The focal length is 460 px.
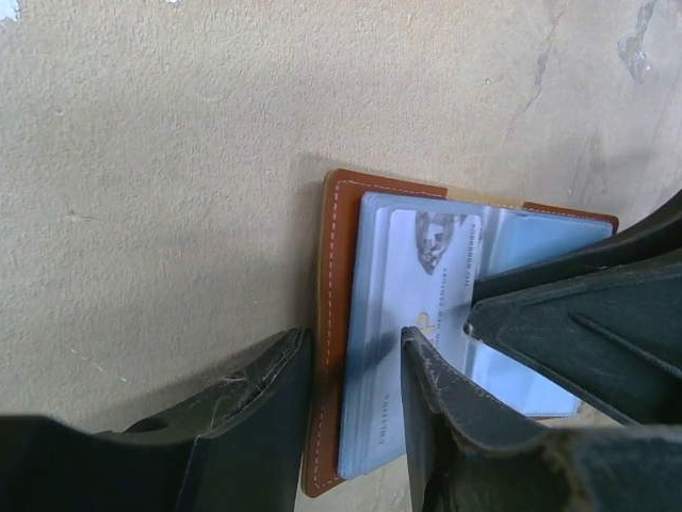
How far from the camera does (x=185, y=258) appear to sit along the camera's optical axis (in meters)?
0.130

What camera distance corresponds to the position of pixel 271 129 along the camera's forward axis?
0.137 metres

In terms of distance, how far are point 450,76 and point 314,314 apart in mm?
101

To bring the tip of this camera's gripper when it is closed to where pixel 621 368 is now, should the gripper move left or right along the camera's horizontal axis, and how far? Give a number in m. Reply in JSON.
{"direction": "right", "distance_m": 0.093}

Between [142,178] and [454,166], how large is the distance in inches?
4.41

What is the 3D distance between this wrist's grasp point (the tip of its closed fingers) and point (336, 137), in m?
0.065

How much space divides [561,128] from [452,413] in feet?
0.596

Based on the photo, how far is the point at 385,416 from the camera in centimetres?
16.2

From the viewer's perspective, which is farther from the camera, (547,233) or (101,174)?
(547,233)

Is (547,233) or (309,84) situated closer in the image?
(309,84)

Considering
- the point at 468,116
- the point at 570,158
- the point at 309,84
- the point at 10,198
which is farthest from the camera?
the point at 570,158

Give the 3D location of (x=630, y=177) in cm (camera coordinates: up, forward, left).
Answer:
(4.6, 25.3, -16.9)

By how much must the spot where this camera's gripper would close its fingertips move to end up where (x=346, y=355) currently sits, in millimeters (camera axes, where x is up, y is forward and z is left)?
(-7, 4, 3)

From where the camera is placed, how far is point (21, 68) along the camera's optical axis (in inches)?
4.16

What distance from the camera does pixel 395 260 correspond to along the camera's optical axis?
15.1 cm

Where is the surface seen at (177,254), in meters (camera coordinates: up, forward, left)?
(0.000, 0.129, 0.044)

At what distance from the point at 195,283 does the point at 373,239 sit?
0.054 metres

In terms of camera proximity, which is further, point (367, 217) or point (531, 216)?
point (531, 216)

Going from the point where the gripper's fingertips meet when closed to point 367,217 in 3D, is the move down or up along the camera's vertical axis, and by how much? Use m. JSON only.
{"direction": "up", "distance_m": 0.039}

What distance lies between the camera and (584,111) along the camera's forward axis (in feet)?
0.717

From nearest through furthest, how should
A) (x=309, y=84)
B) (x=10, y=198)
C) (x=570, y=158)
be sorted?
1. (x=10, y=198)
2. (x=309, y=84)
3. (x=570, y=158)

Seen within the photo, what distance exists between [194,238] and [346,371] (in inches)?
2.53

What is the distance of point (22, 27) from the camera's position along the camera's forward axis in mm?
105

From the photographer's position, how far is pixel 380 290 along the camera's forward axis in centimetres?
15.0

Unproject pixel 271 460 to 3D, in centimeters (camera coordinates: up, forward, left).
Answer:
(-4.0, 9.1, 1.4)

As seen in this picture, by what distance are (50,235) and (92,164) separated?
1.9 cm

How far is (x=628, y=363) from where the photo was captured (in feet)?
0.490
